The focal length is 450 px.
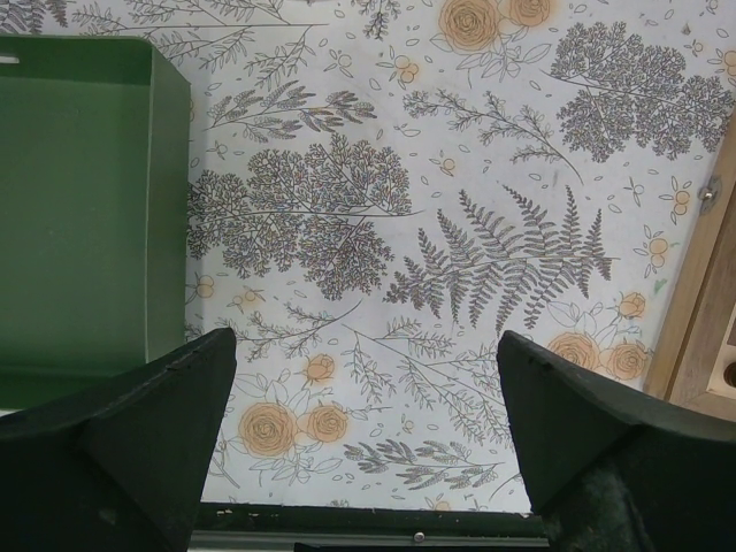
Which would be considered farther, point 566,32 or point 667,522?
point 566,32

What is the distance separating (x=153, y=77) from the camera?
227mm

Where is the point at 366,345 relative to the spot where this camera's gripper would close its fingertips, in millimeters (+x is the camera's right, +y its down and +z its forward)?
(0, 25, 155)

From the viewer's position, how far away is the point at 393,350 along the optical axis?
1.000 feet

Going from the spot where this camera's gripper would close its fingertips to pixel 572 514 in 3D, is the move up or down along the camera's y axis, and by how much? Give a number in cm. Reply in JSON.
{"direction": "down", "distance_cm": 2.9}

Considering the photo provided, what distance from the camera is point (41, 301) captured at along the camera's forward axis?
11.48 inches

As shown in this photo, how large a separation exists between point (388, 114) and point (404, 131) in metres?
0.015

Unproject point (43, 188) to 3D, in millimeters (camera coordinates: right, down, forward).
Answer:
(-211, -60, 286)

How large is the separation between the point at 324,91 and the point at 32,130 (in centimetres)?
18.8

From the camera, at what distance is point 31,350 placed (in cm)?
29.4

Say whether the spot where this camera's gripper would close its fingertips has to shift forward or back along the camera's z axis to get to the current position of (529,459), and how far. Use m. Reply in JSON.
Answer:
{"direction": "back", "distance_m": 0.032}

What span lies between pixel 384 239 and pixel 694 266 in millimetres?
208

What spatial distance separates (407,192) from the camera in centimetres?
29.6

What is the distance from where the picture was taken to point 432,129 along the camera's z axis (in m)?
0.293

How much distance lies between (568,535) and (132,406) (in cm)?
9.3

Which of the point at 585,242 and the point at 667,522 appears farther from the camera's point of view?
the point at 585,242

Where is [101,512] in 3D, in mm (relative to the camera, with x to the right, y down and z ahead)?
(-46, 40, 77)

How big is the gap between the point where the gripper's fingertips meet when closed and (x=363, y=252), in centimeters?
15.4

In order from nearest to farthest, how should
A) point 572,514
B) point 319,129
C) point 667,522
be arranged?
point 667,522 → point 572,514 → point 319,129

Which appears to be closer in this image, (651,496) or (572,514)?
(651,496)

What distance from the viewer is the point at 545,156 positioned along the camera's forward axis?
0.975ft

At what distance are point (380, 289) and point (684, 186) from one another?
219 millimetres

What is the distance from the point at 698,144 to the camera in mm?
300

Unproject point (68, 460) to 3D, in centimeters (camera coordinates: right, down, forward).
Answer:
(-4.7, 2.8, 6.9)

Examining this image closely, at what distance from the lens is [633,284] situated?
1.008 feet

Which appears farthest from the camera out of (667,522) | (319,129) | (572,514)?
(319,129)

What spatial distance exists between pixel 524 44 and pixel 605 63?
5.6 centimetres
